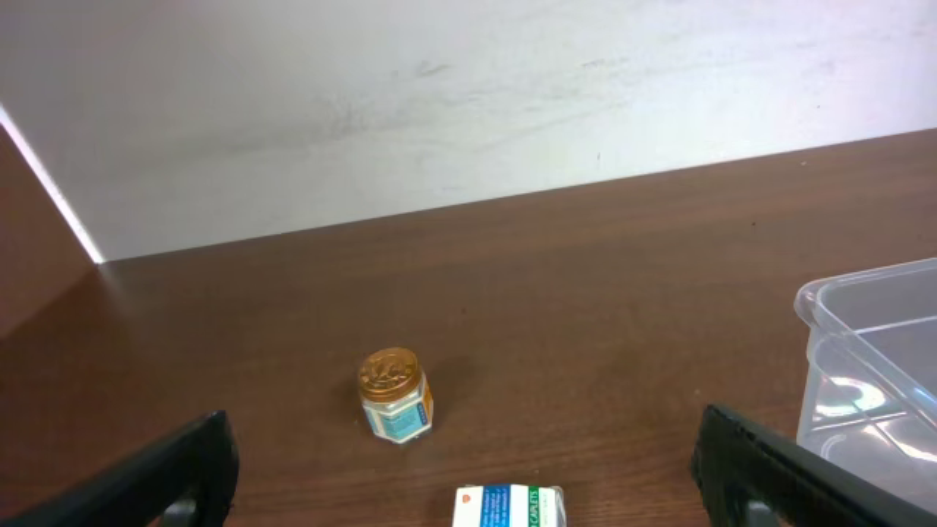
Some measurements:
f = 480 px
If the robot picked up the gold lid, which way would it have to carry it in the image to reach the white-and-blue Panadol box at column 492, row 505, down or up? Down
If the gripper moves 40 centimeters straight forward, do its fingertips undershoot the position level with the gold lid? No
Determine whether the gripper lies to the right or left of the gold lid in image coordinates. Right
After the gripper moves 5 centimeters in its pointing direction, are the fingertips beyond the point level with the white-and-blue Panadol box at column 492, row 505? No
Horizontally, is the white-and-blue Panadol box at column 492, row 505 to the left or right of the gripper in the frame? Right
